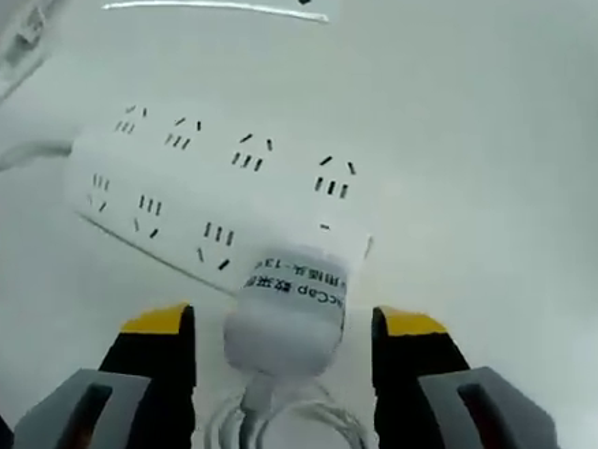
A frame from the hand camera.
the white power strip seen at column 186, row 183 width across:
9.1 cm
